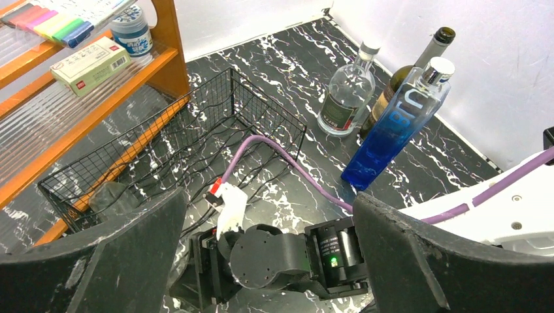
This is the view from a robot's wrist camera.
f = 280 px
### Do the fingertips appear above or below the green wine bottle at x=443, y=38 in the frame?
below

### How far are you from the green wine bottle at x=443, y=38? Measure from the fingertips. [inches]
about 17.5 in

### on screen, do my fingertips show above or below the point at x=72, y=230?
above

